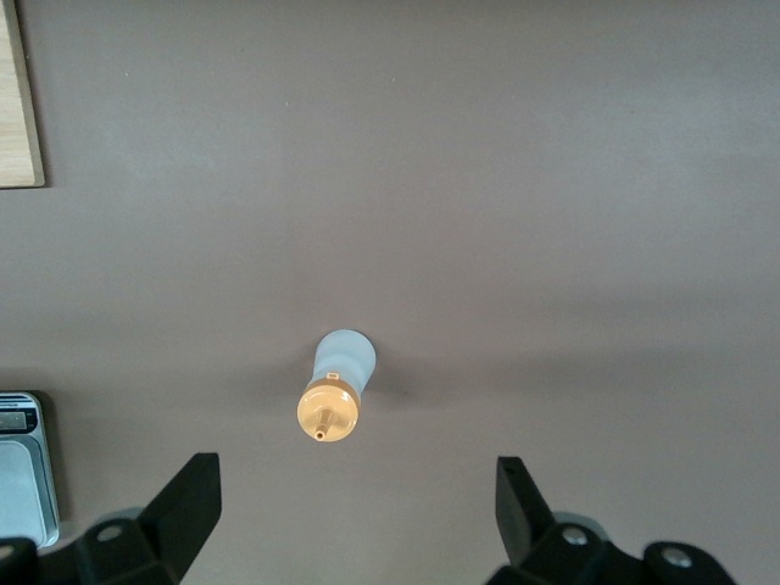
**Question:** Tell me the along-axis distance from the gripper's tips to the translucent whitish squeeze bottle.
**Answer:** 30.6 centimeters

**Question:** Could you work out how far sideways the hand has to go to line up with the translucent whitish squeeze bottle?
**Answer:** left: 3.4 centimeters

